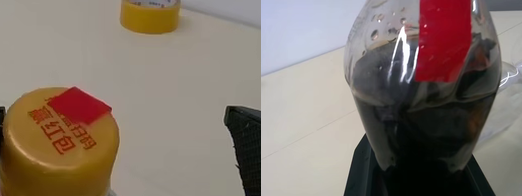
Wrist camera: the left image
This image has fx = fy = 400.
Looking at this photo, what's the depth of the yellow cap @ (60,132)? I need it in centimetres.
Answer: 9.4 cm
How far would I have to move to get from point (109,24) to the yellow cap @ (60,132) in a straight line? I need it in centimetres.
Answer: 48.8 cm
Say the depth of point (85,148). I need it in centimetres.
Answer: 9.3 cm
